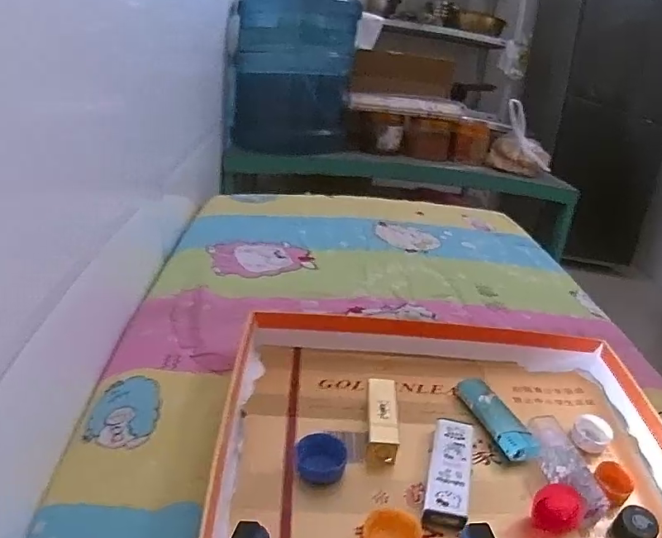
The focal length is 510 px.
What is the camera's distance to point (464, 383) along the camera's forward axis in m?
0.356

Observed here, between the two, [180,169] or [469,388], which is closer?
[469,388]

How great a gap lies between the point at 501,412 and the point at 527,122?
2121 millimetres

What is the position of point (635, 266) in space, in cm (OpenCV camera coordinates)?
(152.2, -9.4, 226.9)

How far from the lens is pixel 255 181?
46.93 inches

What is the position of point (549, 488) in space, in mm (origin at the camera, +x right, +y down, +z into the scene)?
(122, 117, 246)

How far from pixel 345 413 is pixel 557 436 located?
142 millimetres

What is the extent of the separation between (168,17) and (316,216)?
34.9 centimetres

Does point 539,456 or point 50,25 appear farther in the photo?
point 539,456

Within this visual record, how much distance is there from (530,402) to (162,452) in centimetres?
26.8

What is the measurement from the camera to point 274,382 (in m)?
0.358

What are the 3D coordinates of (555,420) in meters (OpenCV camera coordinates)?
(0.151, 0.096, 0.308)

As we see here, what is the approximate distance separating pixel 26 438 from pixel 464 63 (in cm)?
242.2

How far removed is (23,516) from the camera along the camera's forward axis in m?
0.223

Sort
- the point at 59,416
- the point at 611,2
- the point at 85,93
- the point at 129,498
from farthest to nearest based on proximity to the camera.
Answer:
the point at 611,2 > the point at 85,93 > the point at 59,416 > the point at 129,498

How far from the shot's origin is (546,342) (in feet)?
1.306

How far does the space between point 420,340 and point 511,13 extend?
2147 mm

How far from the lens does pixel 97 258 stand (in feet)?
1.222

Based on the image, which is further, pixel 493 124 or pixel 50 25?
pixel 493 124

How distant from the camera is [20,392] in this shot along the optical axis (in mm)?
242

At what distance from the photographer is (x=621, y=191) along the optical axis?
2.067 meters

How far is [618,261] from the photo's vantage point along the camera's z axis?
2208mm

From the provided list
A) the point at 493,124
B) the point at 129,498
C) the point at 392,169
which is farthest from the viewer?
the point at 493,124
